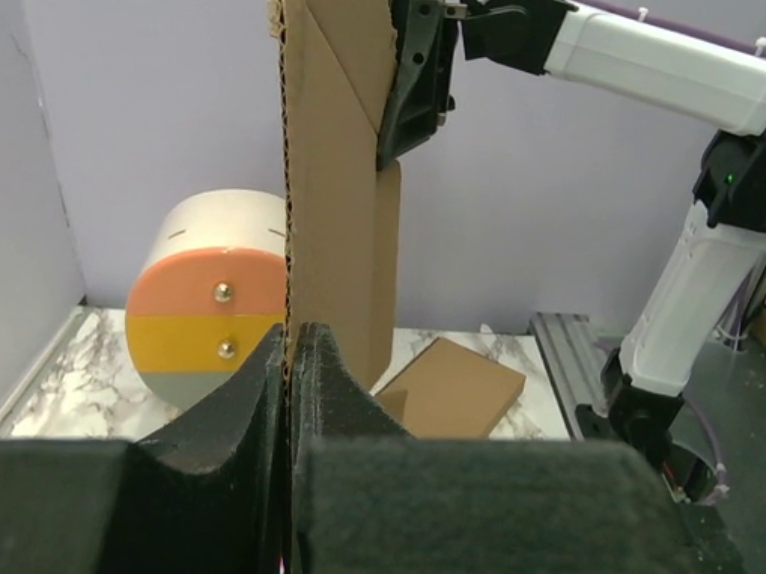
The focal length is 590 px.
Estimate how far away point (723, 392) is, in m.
0.81
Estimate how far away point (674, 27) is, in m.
0.47
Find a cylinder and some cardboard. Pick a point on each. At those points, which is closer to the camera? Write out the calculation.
Cylinder: pixel (205, 300), depth ≈ 64.1 cm
Cardboard: pixel (459, 393), depth ≈ 75.8 cm
Compare the depths: 64.1 < 75.8
Answer: cylinder
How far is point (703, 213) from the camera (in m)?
0.52
